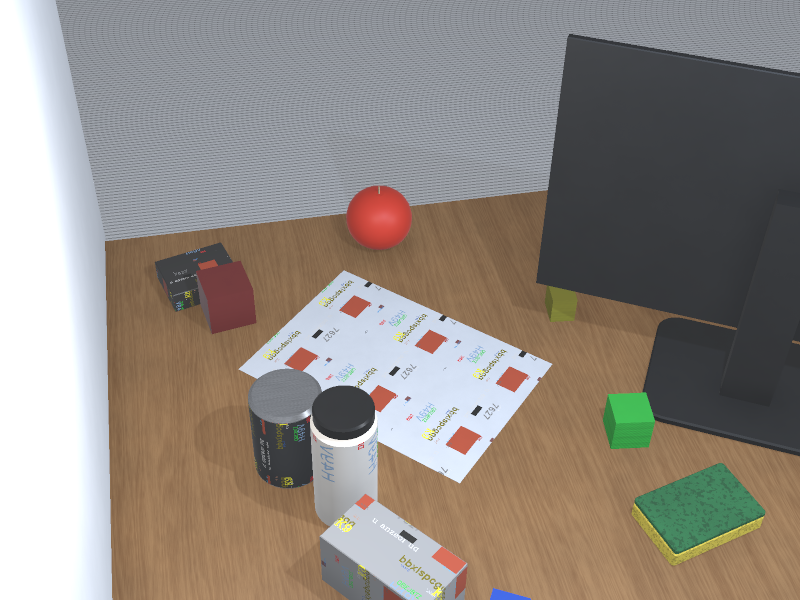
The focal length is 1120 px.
Along the camera's viewing axis, the point at <470, 119> is 2.78 metres out.
Looking through the camera, the jar at <343, 450> is about 1.04 metres away.
The block at <628, 420> lies at a distance from the jar at <343, 450> of about 0.33 metres.
In the comparison between the block at <628, 420> and the box at <184, 273>, the closer to the camera is the block.
The distance between the camera and the point at <354, 8> comes out to 3.19 metres.
The distance of the box at <184, 273> from the point at <368, 345> is about 0.25 metres.
As the crow flies, the point at <354, 8> to the sponge at <697, 513> is 2.35 metres.
